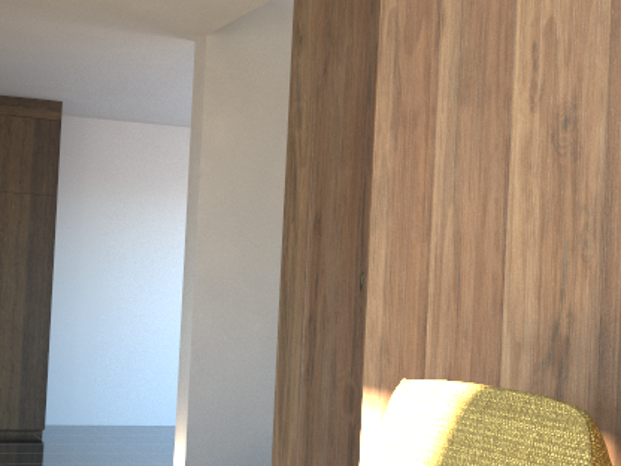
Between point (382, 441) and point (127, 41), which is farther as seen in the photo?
point (127, 41)

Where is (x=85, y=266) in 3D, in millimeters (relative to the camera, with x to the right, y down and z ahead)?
(-1970, 296, 11659)

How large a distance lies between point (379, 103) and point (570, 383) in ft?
3.16

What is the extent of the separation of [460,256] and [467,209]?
0.09m

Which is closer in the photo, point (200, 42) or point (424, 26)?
point (424, 26)

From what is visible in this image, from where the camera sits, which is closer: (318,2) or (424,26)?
(424,26)

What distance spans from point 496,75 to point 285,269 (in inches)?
130

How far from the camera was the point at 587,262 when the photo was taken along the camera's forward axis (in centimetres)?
210

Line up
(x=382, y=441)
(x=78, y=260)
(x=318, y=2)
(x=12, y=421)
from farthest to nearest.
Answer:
1. (x=78, y=260)
2. (x=12, y=421)
3. (x=318, y=2)
4. (x=382, y=441)

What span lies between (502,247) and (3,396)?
8.69m

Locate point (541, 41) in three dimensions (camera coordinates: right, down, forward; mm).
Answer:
(398, -330, 2280)

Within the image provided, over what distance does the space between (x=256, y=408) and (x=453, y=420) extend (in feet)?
19.0

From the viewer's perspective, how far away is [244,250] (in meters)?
7.68

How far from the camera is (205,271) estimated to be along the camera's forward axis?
7.62 metres

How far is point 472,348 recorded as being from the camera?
244cm

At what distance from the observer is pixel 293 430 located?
5.46 m

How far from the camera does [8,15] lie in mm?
7402

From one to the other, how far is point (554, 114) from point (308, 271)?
3238mm

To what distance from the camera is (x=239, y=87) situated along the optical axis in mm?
7709

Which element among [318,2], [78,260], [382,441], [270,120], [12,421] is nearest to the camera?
[382,441]

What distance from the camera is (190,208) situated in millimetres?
7768

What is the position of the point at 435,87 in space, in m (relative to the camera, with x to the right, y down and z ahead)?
(0.25, -0.29, 2.65)

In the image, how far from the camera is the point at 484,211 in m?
2.43
